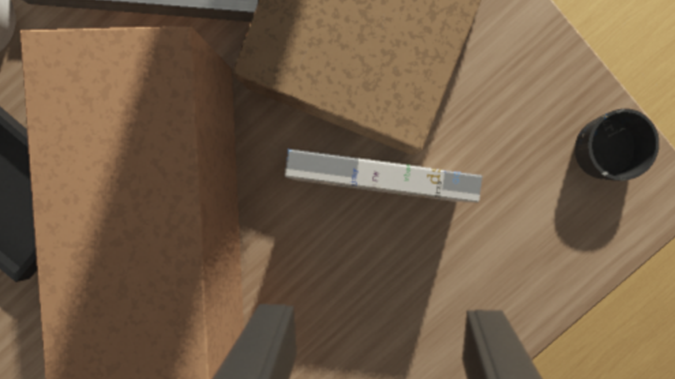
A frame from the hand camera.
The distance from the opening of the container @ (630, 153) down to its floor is 18 mm.
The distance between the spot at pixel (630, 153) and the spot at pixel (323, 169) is 189 mm.
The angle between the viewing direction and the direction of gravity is 3°.
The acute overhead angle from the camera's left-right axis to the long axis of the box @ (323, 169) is 7°.
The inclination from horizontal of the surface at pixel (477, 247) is 0°.
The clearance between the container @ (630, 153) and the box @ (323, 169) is 70 mm.
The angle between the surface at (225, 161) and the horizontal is 90°.
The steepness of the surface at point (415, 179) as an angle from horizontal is 0°.
